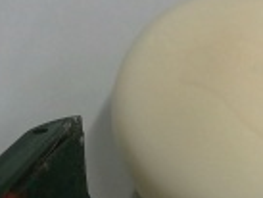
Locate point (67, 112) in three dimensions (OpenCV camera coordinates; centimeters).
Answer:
(-2.0, 0.5, 14.0)

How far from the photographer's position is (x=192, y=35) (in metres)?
0.103

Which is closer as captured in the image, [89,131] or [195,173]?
[195,173]

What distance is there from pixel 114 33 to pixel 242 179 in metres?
0.082

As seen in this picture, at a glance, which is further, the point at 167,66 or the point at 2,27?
the point at 2,27

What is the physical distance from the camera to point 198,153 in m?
0.090

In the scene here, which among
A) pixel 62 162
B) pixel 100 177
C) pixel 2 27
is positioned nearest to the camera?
pixel 62 162

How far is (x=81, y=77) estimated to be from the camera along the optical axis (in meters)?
0.145

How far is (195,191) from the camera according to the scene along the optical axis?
3.43 inches

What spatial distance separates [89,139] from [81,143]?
0.142 ft

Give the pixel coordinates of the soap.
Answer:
(246, 118)

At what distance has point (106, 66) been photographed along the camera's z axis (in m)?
0.146

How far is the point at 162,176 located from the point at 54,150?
0.077ft

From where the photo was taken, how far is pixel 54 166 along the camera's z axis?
8.1 cm

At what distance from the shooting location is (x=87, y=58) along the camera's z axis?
0.148 m

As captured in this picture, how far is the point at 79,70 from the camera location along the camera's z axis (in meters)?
0.147

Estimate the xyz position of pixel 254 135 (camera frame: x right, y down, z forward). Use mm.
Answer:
(27, 8, 90)
